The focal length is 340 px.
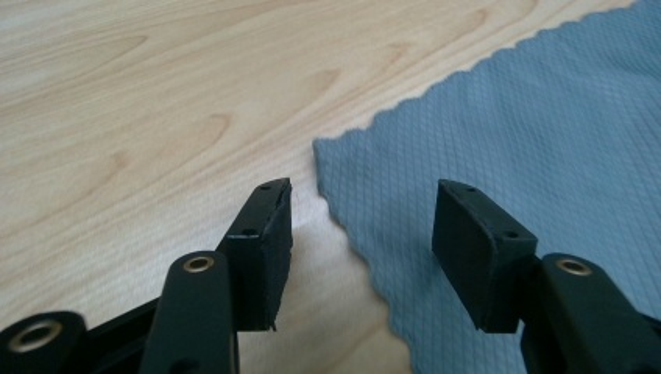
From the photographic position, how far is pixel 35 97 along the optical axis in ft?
0.464

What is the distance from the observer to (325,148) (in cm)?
12.9

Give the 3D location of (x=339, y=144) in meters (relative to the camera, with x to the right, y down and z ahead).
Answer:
(0.004, -0.016, 0.130)

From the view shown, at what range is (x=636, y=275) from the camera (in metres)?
0.108

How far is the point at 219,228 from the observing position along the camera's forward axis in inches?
4.54

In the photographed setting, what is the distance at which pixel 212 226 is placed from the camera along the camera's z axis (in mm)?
116

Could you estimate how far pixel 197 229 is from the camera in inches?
4.54

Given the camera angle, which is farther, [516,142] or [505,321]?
[516,142]

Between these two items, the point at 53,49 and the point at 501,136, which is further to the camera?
the point at 53,49

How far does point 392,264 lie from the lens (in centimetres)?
11.0

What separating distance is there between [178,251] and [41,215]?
53 mm

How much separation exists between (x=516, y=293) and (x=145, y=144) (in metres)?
0.132

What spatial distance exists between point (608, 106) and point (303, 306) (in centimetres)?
14.6

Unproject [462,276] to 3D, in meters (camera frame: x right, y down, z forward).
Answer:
(0.031, 0.021, 0.079)

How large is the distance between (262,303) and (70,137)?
11.6 centimetres

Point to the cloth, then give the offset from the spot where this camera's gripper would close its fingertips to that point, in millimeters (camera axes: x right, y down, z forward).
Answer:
[530,133], offset (69, -28, 20)

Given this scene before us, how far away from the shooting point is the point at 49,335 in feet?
0.169

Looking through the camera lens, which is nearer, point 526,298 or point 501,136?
point 526,298
